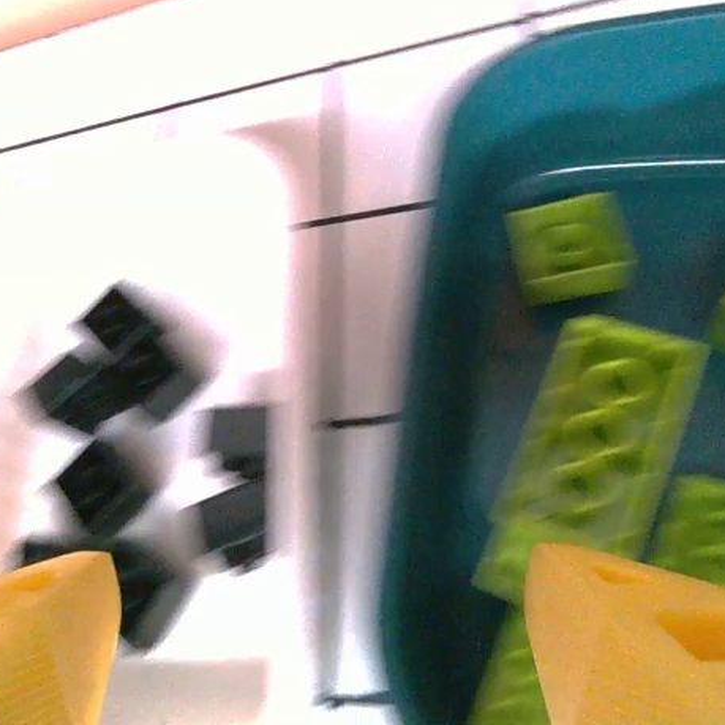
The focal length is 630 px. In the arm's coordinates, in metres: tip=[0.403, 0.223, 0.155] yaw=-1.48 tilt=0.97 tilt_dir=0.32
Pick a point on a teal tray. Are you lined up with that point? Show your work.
Teal tray: at (678, 109)
Going straight down, the gripper lands at: (432, 622)
Error right in the image ≈ 0.109 m
Error up in the image ≈ 0.168 m
Image right, in the arm's axes = (cos(yaw), sin(yaw)) = (cos(-1.48), sin(-1.48)) = (0.091, -0.996)
Image up, in the arm's axes = (-sin(yaw), cos(yaw)) = (0.996, 0.091)
Move = error right × image right + error up × image up = 0.109 × (0.091, -0.996) + 0.168 × (0.996, 0.091) = (0.177, -0.093) m
Goal = tip + move = (0.403, 0.223) + (0.177, -0.093) = (0.580, 0.130) m
Distance to move = √(0.177² + (-0.093)²) = 0.200 m
Lined up (within 0.02 m)? 0.200 ≥ 0.02, so no
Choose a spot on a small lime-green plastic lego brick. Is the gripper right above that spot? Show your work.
Small lime-green plastic lego brick: at (574, 251)
Going straight down, the gripper lands at: (432, 622)
Error right in the image ≈ 0.063 m
Error up in the image ≈ 0.121 m
Image right, in the arm's axes = (cos(yaw), sin(yaw)) = (cos(-1.48), sin(-1.48)) = (0.091, -0.996)
Image up, in the arm's axes = (-sin(yaw), cos(yaw)) = (0.996, 0.091)
Move = error right × image right + error up × image up = 0.063 × (0.091, -0.996) + 0.121 × (0.996, 0.091) = (0.126, -0.052) m
Goal = tip + move = (0.403, 0.223) + (0.126, -0.052) = (0.529, 0.171) m
Distance to move = √(0.126² + (-0.052)²) = 0.136 m
Lined up (within 0.02 m)? 0.136 ≥ 0.02, so no
